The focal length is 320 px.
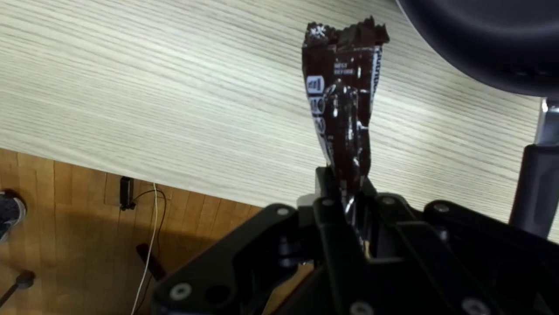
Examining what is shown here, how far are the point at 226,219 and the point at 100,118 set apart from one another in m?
1.05

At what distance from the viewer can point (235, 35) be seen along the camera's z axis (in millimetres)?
227

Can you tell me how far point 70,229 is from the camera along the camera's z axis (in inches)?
49.61

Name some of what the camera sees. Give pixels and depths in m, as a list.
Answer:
- dark brown wrapped bar [343,92]: 0.128 m

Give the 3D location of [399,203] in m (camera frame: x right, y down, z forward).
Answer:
(0.046, 0.020, 0.125)

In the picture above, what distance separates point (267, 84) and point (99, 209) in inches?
47.92

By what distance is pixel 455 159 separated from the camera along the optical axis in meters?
0.28

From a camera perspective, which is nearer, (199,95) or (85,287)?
(199,95)

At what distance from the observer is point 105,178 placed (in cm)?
114.5

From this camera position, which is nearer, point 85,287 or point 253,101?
point 253,101

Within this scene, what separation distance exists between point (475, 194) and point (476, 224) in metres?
0.23

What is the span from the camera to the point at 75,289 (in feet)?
4.69

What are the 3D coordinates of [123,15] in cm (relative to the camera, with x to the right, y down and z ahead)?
(-10.8, -9.5, 21.8)

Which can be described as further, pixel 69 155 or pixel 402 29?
pixel 69 155

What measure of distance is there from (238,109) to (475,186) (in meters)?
0.23

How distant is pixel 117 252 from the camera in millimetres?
1324

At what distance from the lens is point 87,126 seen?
25.7 cm

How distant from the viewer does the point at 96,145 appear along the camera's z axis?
26.6 cm
